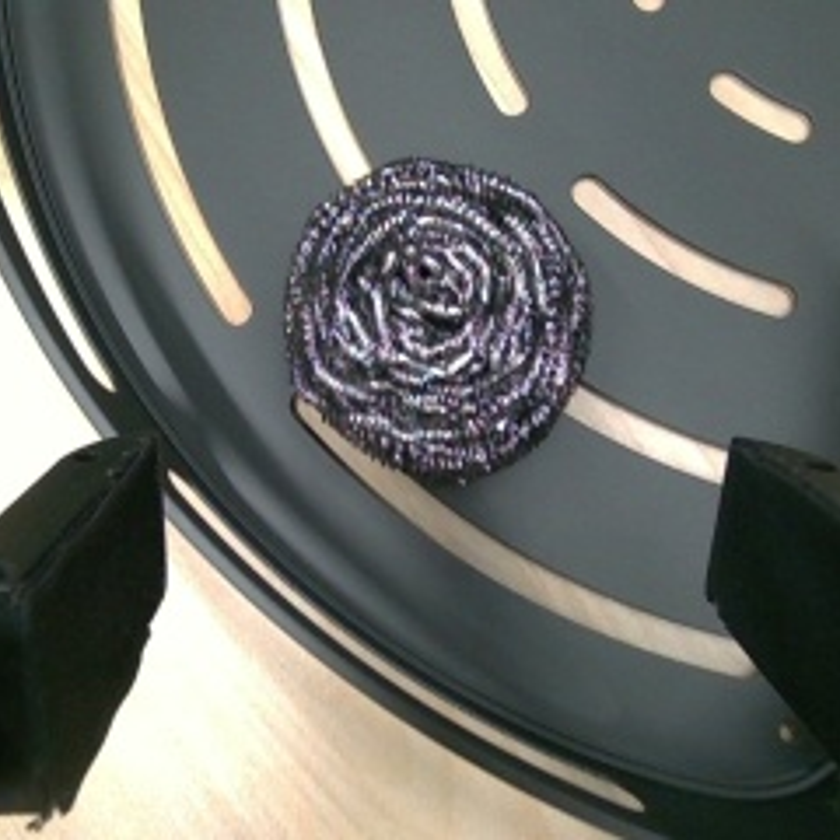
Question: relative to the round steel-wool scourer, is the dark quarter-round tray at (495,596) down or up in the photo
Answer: Down

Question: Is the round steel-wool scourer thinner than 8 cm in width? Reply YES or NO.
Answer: YES

